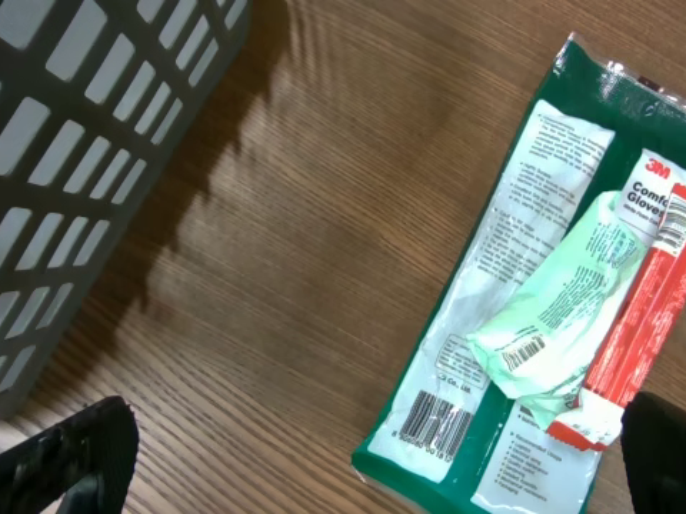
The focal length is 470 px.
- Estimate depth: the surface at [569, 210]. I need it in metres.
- Approx. 0.268 m
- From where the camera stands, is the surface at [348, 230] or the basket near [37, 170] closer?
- The basket near [37, 170]
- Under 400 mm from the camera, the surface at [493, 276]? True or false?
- True
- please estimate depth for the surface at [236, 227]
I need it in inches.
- Approx. 11.6 in
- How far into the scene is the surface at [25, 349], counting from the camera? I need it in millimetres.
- Approx. 259 mm
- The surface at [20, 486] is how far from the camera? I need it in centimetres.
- Approx. 6.8 cm
